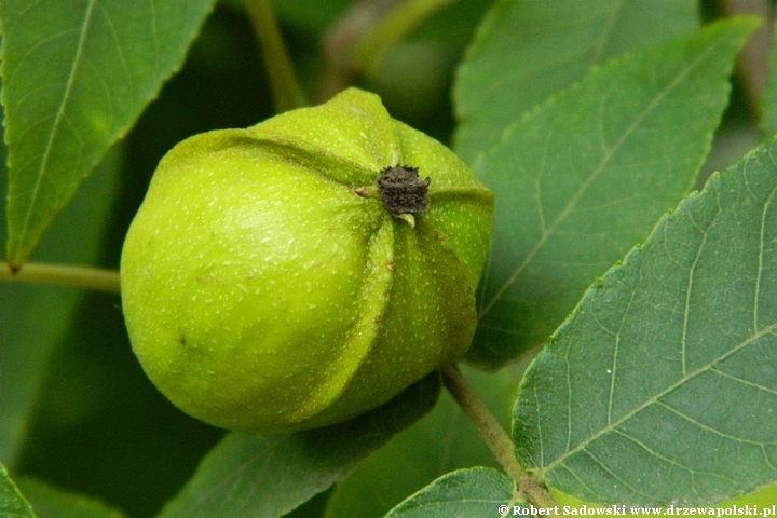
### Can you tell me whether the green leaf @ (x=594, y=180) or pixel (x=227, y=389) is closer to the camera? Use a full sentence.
Checking the green leaf @ (x=594, y=180) against pixel (x=227, y=389), the one with less depth is pixel (x=227, y=389).

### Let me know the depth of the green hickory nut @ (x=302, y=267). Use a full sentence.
Measured from the camera, the green hickory nut @ (x=302, y=267) is 128 mm away.

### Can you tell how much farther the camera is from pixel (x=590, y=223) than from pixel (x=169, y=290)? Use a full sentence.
Along the depth axis, pixel (x=590, y=223) lies beyond pixel (x=169, y=290) by 22 mm.

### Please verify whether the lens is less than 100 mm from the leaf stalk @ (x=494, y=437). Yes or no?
No.

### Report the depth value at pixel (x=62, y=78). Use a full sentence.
Along the camera's viewing axis, pixel (x=62, y=78) is 147 mm out.

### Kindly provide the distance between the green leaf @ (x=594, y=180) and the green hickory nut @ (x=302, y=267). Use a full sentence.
As the crow flies, the green leaf @ (x=594, y=180) to the green hickory nut @ (x=302, y=267) is 44 mm.

